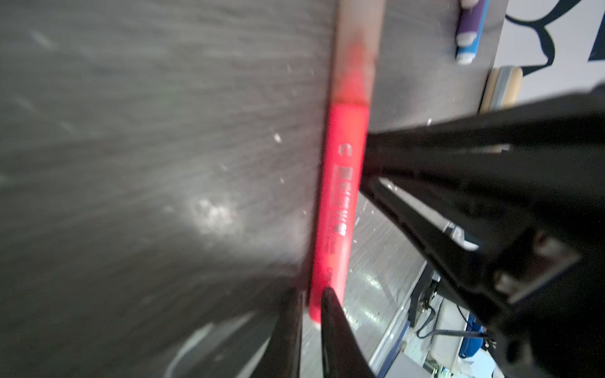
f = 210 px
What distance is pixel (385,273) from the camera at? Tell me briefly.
Roughly 0.19m from the viewpoint.
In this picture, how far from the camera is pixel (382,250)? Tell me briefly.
0.17m.
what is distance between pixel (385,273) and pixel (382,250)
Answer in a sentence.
My estimate is 0.03m.
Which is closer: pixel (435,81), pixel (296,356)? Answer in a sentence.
Pixel (296,356) is the nearer one.
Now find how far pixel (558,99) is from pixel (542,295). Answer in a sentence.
I get 0.06m.
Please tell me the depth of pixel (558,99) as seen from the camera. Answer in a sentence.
The camera is 0.07m from pixel (558,99).
